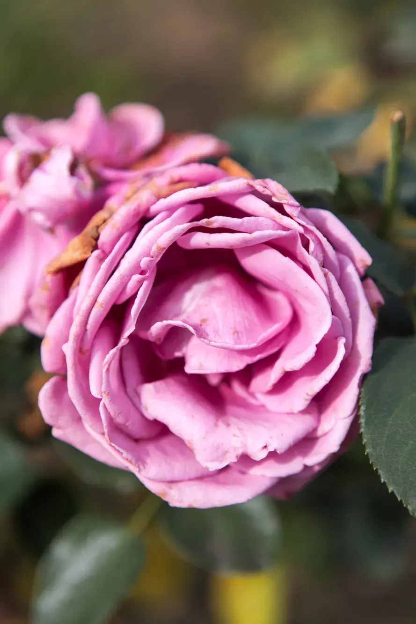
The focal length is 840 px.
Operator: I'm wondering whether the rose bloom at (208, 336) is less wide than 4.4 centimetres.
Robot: no
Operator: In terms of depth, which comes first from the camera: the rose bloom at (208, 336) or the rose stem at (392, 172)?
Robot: the rose bloom
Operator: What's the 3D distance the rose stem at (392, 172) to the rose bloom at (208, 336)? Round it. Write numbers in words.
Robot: seven centimetres
